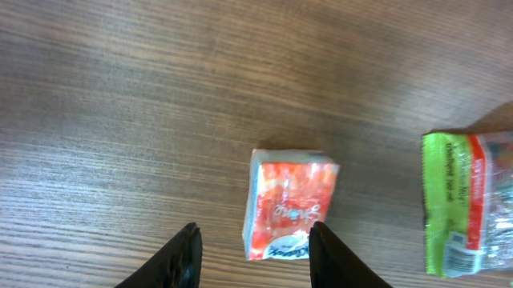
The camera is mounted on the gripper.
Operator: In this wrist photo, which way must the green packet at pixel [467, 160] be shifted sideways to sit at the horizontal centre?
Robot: left
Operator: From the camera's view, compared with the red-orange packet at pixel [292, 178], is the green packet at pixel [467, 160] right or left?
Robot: right
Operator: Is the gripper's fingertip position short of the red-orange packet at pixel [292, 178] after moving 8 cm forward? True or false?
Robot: false
